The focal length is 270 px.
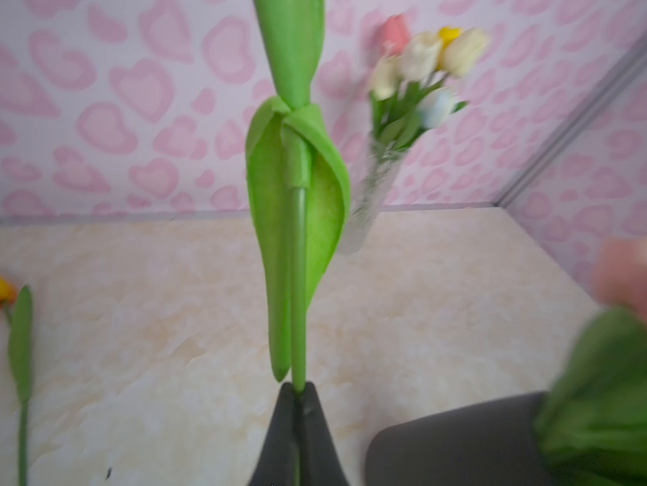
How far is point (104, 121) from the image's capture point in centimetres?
33.7

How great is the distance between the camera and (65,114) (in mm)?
316

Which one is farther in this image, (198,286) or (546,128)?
(546,128)

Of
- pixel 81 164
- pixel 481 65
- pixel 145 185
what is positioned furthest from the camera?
pixel 481 65

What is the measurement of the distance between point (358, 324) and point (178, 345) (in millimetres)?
261

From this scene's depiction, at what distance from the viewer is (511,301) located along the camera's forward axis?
1.910 feet

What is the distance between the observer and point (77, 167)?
0.36 m

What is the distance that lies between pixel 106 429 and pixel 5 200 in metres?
0.36

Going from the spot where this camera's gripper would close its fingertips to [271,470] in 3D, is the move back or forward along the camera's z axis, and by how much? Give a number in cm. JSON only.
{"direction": "back", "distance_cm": 3.5}

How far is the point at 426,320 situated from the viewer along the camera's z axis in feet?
1.59

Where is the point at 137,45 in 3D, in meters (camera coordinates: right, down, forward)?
(-0.221, -0.219, 0.300)

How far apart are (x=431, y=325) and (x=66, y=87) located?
609 millimetres

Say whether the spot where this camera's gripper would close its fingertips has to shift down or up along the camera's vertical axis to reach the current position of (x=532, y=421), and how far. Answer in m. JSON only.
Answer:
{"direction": "down", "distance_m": 0.049}

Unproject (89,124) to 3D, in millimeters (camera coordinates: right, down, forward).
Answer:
(-315, -148, 333)

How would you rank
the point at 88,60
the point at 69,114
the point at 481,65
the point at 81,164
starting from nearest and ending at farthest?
1. the point at 88,60
2. the point at 69,114
3. the point at 81,164
4. the point at 481,65

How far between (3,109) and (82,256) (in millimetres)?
186

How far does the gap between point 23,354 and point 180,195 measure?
0.28 metres

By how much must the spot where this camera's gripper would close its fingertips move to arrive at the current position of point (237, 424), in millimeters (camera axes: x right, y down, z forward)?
(-88, 142, 207)

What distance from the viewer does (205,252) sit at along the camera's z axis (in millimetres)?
426

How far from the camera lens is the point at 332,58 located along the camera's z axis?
0.40 m

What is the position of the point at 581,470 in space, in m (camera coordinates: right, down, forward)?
(0.135, 0.112, 0.158)

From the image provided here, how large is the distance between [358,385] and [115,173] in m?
0.46

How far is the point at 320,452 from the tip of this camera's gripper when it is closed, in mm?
31

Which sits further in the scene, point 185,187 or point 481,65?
point 481,65

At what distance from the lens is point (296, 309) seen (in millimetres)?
80

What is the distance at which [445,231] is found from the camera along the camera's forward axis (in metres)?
0.67

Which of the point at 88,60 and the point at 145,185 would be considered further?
the point at 145,185
